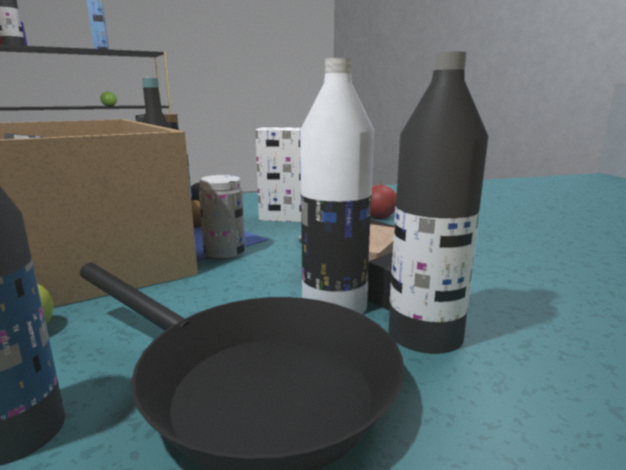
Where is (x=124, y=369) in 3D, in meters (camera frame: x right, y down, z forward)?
(-0.197, 0.140, 0.452)

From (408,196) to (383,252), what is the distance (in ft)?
0.925

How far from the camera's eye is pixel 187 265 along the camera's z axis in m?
0.672

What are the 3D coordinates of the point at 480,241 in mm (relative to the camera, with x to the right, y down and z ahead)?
(327, 13, 843)

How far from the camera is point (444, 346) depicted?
18.77 inches

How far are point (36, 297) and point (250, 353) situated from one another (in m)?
0.215

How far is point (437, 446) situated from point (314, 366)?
0.475 ft

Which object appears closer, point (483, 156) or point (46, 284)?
point (483, 156)

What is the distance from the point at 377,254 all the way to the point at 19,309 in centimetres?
49.4

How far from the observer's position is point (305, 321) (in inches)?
19.69

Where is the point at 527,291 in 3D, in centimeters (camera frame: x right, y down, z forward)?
(31.2, 8.2, 63.1)

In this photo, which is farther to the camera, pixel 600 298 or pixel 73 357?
pixel 600 298

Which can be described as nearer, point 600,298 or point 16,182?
point 16,182

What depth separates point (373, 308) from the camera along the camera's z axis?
0.581 meters

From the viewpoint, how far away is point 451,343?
479mm

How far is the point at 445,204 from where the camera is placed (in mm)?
426

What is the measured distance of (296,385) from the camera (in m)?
0.421

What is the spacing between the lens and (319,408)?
39.0 centimetres

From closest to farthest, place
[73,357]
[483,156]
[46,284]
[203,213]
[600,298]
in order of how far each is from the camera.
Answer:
[483,156]
[73,357]
[46,284]
[600,298]
[203,213]

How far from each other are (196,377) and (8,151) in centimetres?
35.0

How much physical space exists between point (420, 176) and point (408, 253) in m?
0.083

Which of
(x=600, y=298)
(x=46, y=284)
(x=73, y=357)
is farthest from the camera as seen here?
(x=600, y=298)

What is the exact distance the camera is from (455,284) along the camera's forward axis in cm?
45.5
